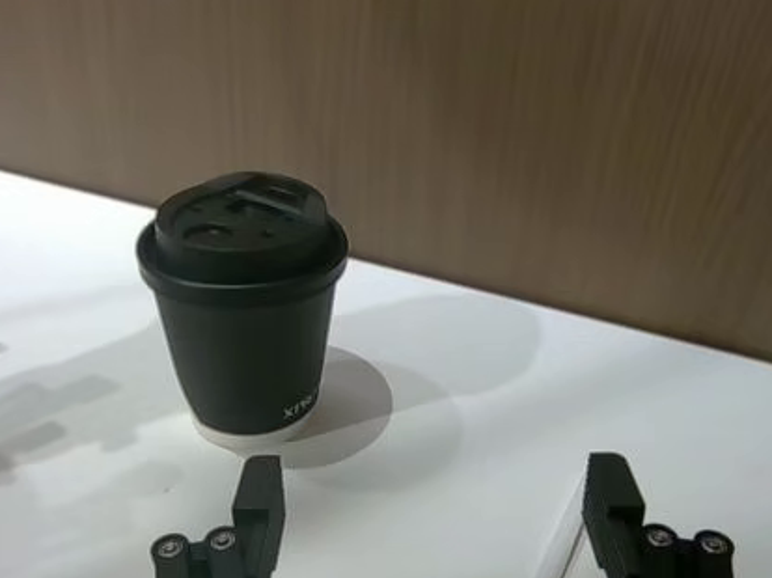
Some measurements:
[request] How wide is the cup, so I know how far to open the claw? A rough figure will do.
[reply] 8 centimetres
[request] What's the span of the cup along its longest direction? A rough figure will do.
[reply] 12 centimetres
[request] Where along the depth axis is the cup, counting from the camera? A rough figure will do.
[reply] 28 centimetres
